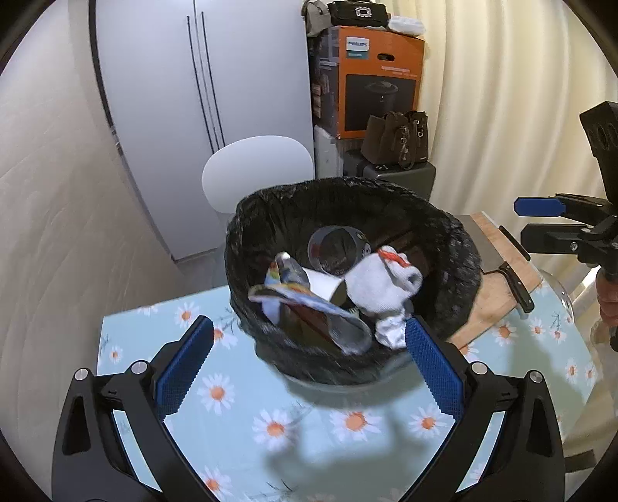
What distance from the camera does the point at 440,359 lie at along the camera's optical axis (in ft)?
0.243

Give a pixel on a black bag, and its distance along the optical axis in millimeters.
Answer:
(460, 247), 195 millimeters

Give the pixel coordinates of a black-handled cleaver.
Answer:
(516,286)

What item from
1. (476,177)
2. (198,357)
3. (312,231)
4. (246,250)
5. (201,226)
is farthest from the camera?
(201,226)

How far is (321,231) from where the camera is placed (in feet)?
1.172

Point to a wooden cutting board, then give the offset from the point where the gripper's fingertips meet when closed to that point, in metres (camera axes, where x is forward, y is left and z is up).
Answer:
(498, 294), offset (0.207, -0.360, -0.045)

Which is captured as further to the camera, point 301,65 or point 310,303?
point 301,65

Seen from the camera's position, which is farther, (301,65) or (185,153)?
(185,153)

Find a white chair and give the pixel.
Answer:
(257, 170)

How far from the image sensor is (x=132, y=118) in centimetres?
75.2

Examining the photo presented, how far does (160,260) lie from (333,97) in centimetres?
98.4

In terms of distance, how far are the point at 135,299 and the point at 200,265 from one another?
34.86 inches

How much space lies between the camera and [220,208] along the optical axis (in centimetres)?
83.0

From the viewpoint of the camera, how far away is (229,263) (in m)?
0.209

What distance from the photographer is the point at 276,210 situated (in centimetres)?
29.2

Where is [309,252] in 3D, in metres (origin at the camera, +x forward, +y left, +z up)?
(0.367, -0.002, -0.001)

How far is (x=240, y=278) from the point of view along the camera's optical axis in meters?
0.206

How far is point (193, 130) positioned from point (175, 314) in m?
0.942

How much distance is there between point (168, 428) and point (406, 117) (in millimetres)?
1175

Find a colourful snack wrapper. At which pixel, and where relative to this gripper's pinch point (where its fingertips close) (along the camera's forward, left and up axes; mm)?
(309,305), offset (41, -1, -5)

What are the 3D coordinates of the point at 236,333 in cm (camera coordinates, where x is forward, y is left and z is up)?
(34.9, 11.3, -12.9)

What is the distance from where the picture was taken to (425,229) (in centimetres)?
25.9

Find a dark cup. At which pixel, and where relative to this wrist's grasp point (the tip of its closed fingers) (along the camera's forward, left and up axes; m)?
(336, 251), offset (0.243, -0.045, 0.035)
